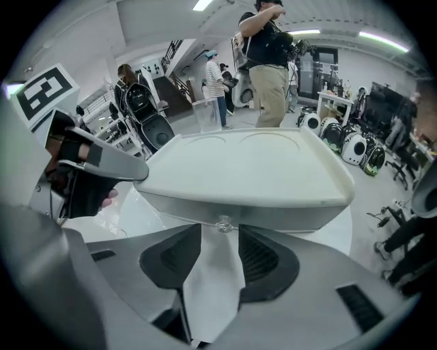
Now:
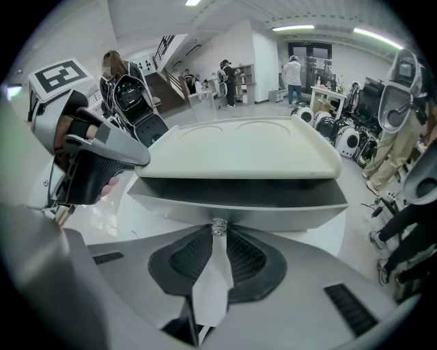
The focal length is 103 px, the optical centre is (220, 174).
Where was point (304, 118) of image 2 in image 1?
[311, 125]
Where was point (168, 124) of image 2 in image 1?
[174, 127]
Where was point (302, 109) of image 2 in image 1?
[309, 115]
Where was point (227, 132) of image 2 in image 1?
[231, 146]
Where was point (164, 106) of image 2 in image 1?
[171, 109]
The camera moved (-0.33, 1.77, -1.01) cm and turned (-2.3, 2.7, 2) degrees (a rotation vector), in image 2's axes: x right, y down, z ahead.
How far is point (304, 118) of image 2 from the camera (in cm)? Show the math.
In image 1: (311, 125)
Lens distortion: too large to triangulate
Estimated depth ≈ 135.6 cm
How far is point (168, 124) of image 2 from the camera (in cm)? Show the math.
In image 1: (174, 127)
Lens distortion: too large to triangulate
Estimated depth ≈ 290.0 cm
